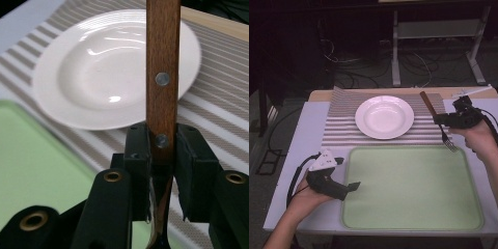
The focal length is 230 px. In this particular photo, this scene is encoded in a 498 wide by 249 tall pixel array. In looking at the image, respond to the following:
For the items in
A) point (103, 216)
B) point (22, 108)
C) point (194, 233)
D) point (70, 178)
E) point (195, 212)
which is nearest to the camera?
point (103, 216)

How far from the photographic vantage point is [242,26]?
347mm

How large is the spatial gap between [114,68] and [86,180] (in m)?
0.158

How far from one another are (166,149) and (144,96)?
0.191 m

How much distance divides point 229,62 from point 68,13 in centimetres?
31.1

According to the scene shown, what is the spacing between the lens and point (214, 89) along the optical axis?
271 millimetres

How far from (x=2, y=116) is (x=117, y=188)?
302 millimetres

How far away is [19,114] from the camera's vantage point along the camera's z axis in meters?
0.306

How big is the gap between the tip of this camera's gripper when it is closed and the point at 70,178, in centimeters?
15.8

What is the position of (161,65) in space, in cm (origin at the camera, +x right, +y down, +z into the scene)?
(1.4, -2.2, 8.3)

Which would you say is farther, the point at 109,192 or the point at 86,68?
the point at 86,68

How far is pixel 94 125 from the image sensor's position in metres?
0.236

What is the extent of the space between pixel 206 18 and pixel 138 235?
34.5 centimetres

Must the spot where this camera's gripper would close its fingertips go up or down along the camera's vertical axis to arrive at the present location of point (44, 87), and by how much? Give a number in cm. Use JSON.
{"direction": "up", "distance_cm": 5.2}

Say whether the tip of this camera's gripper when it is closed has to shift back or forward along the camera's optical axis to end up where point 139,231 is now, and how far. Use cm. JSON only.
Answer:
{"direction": "forward", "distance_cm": 8.8}

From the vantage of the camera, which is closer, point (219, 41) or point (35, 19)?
point (219, 41)

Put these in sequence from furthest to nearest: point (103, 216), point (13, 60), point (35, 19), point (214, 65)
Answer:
point (35, 19), point (13, 60), point (214, 65), point (103, 216)

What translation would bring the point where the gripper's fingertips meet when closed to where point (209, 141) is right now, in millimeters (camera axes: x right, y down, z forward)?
(76, 12, 124)

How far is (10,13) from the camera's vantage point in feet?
1.576

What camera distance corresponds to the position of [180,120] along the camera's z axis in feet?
0.846

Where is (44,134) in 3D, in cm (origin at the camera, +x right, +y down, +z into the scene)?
(-9.3, 1.2, 27.2)

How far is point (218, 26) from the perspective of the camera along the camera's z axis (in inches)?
13.69

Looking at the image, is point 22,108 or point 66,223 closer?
point 66,223

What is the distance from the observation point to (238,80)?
0.272 meters

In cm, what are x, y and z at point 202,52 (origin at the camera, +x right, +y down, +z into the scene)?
(11.1, -10.2, 31.1)

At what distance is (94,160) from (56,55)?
0.540 ft

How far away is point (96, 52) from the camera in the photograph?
337 mm
